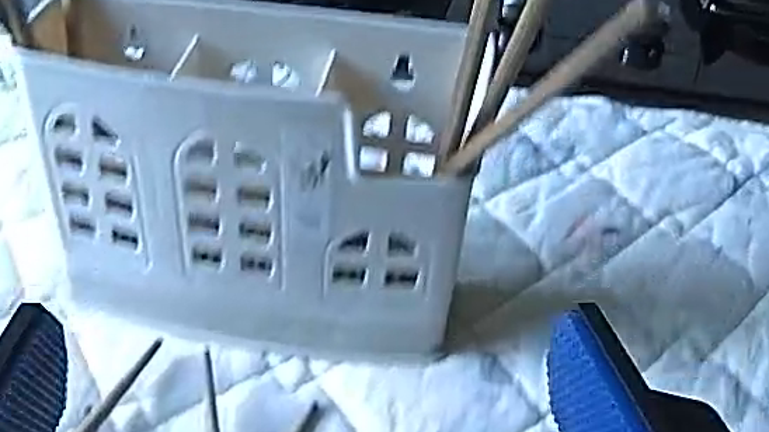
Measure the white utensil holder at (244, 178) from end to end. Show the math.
Physical span: about 18.1 cm
Edges: (42, 155), (468, 193)
Span in pixels = sqrt((468 - 42)^2 + (193 - 155)^2) = 428 px
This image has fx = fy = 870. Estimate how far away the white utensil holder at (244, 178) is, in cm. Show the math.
Depth = focal length * physical span / span in pixels = 870 * 18.1 / 428 = 36.8 cm
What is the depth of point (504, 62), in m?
0.301
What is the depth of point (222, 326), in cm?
39.0
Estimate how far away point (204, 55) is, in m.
0.385
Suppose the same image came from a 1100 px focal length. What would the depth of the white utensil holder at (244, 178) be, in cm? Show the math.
Depth = focal length * physical span / span in pixels = 1100 * 18.1 / 428 = 46.5 cm
